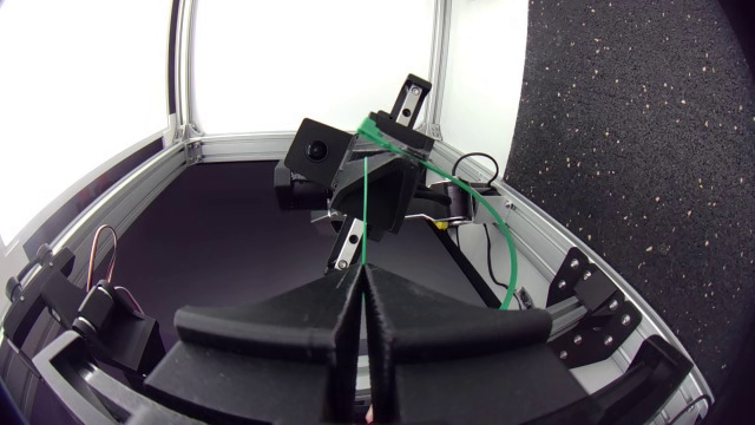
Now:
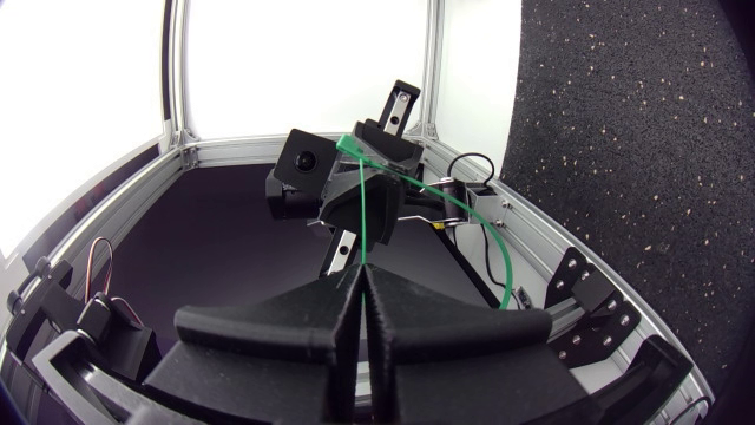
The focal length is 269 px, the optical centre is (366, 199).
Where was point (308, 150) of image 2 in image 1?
[319, 140]
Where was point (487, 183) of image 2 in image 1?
[491, 184]
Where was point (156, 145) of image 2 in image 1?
[160, 138]
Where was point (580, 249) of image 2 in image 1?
[583, 250]
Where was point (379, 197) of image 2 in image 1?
[393, 184]
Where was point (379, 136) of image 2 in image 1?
[392, 126]
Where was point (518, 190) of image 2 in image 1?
[521, 191]
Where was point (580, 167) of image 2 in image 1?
[584, 168]
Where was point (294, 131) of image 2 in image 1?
[306, 121]
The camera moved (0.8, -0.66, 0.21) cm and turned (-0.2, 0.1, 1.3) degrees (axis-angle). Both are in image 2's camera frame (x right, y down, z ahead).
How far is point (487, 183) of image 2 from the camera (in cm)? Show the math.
Match in image 1: (491, 184)
Lens distortion: too large to triangulate
Estimated depth ≈ 49.1 cm
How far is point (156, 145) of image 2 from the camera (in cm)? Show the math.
Match in image 1: (160, 138)
Lens distortion: too large to triangulate
Estimated depth ≈ 54.7 cm
